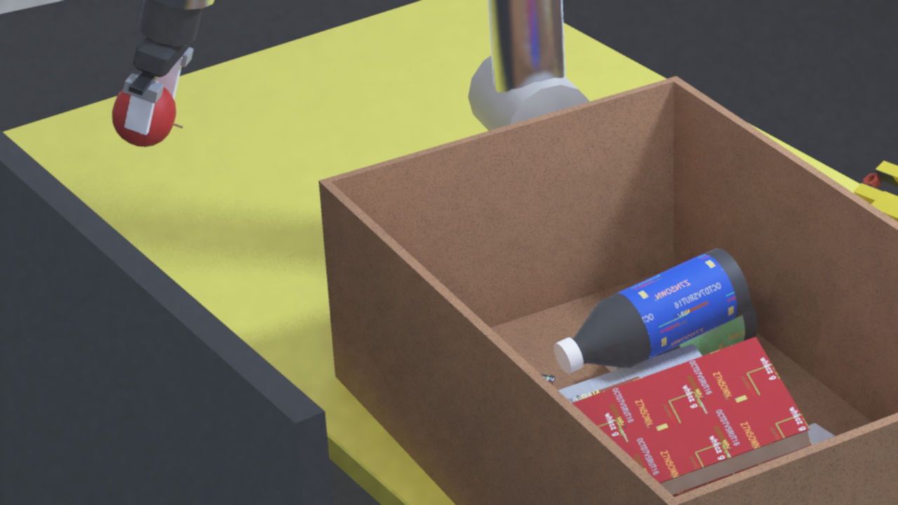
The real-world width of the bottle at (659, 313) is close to 7 centimeters.
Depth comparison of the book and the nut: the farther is the nut.
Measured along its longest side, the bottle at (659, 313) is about 19 centimeters.
